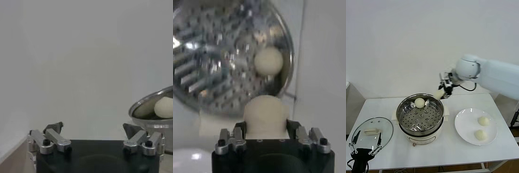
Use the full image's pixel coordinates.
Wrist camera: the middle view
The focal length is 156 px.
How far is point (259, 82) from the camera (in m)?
0.400
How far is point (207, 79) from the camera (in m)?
0.345
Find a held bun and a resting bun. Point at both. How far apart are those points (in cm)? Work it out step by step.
Held bun: pixel (264, 110), depth ≈ 22.9 cm
Resting bun: pixel (268, 60), depth ≈ 39.0 cm
Difference in the image plane ≈ 10.3 cm
Depth difference = 39.0 − 22.9 = 16.1 cm
Straight-line distance = √(difference in the image plane² + depth difference²) = √(10.3² + 16.1²) = 19.1 cm
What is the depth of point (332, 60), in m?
0.541
